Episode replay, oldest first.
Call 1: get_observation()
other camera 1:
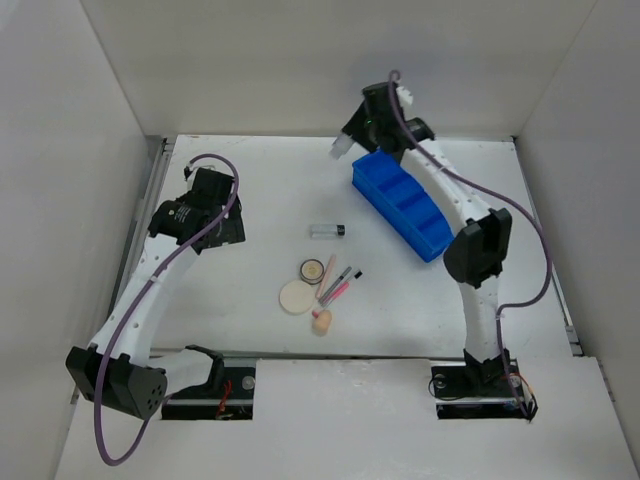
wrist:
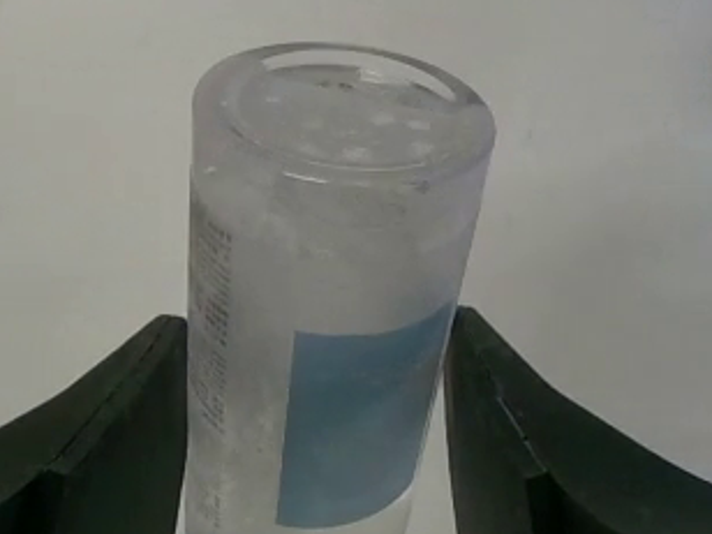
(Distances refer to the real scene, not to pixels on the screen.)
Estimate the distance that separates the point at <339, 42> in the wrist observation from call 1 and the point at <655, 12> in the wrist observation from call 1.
Approximately 13.0 centimeters
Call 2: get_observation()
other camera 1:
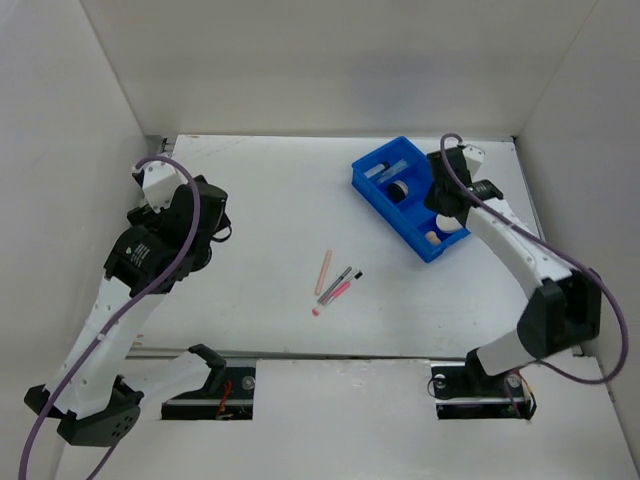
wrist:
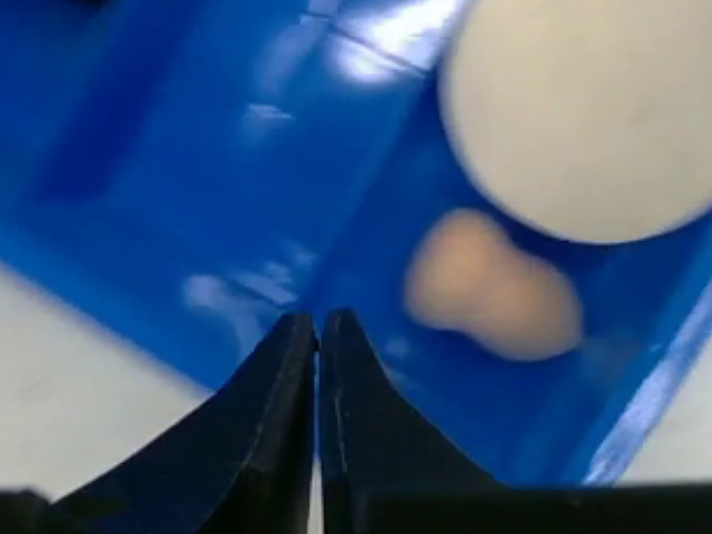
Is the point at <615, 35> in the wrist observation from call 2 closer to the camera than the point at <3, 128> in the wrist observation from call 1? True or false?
True
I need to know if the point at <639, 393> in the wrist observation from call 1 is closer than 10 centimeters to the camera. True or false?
False
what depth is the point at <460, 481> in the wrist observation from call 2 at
Approximately 8.0 centimeters
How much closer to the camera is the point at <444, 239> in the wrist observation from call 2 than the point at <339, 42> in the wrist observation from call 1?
10.4 centimeters
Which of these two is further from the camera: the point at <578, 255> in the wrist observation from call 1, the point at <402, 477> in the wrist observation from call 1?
The point at <578, 255> in the wrist observation from call 1
